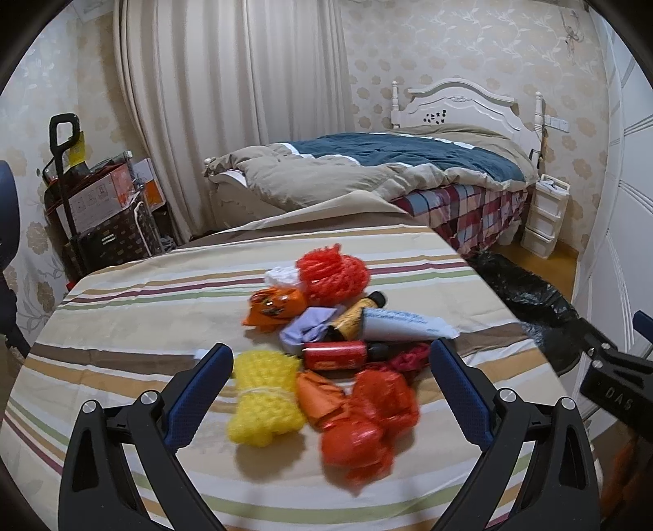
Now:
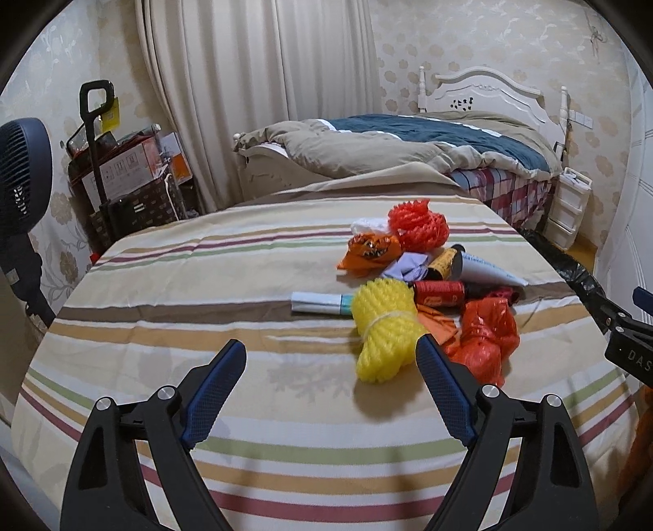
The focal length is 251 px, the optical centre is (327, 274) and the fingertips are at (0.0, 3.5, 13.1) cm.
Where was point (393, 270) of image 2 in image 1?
[292, 328]
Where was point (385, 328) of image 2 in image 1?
[245, 404]
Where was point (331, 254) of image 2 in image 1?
[245, 305]
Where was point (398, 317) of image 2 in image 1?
[261, 393]
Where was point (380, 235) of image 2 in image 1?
[285, 289]
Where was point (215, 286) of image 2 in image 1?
[145, 336]
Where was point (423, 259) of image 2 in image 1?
[329, 313]
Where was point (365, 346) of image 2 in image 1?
[234, 416]
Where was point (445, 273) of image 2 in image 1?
[350, 331]
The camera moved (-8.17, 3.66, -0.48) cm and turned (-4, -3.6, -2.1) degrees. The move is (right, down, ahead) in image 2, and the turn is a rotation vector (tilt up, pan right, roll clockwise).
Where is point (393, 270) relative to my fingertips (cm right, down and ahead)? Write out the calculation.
Match in image 1: (292, 328)
Lens distortion: small
Corrected for the turn = (292, 328) rotated by (4, 3.6, 2.1) degrees = (307, 309)
Shift in x = 307 − 393 = -86 px
Pixels from centre = 307 − 327 = -20 px
Depth = (focal length × move right − pixels from centre × move ahead) ÷ shift = (251 × (-8.17) − (-20) × (-0.48)) ÷ (-86) = (-2050.67 − 9.6) ÷ (-86) = -2060.27 ÷ (-86) = 24.0 cm
Right of the camera = (x − centre x) × depth ÷ focal length = (393 − 327) × 24.0 ÷ 251 = 6.3 cm
Down from the camera = (y − centre y) × depth ÷ focal length = (270 − 274) × 24.0 ÷ 251 = -0.4 cm
From the fingertips = (right, down, depth) − fingertips = (6.3, -0.4, 24.0) − (0.0, 3.5, 13.1) = (6.3, -3.9, 10.9) cm
If I closed now, would that point be between the fingertips? no
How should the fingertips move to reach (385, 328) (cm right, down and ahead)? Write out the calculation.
Match in image 1: (245, 404)
Lens distortion: too large to triangulate
Depth by eye ≈ 15.2 cm
Right of the camera ≈ 3.6 cm
Down from the camera ≈ 3.4 cm
From the fingertips = (right, down, depth) − fingertips = (3.6, 3.4, 15.2) − (0.0, 3.5, 13.1) = (3.6, -0.1, 2.1) cm
If I closed now, would that point be between the fingertips? no
